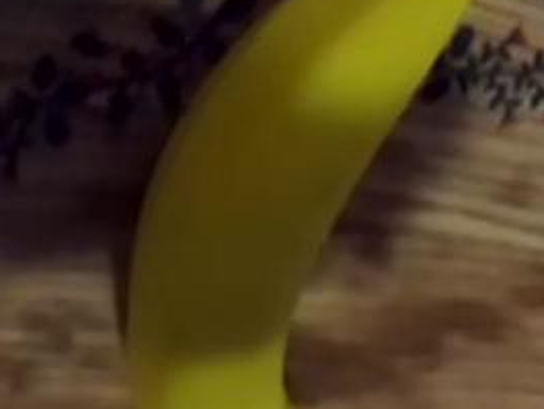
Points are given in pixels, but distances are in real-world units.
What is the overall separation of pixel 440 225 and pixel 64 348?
0.097 m

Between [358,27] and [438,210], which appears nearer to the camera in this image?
[358,27]

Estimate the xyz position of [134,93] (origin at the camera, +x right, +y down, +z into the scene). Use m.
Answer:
(-0.029, -0.023, 0.165)

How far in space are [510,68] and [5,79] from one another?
0.371ft

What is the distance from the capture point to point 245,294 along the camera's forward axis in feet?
0.533

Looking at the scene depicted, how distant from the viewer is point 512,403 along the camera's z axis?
223 millimetres

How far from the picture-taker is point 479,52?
176 mm

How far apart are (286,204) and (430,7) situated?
1.87 inches

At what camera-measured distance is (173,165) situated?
15.8 centimetres

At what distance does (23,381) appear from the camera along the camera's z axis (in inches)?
7.36

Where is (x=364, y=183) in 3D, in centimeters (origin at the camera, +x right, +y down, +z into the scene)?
(2.2, -0.5, 18.6)

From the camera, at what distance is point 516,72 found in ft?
0.588

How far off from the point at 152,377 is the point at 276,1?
8.6cm

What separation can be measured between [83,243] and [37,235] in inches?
0.41

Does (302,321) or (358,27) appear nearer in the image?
(358,27)

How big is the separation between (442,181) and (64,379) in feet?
0.342

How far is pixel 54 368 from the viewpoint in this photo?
0.187 m

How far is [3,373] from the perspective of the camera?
0.605ft

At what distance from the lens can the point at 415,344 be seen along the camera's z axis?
0.207 meters

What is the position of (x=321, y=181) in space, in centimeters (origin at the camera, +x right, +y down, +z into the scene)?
(1.0, -0.4, 15.5)
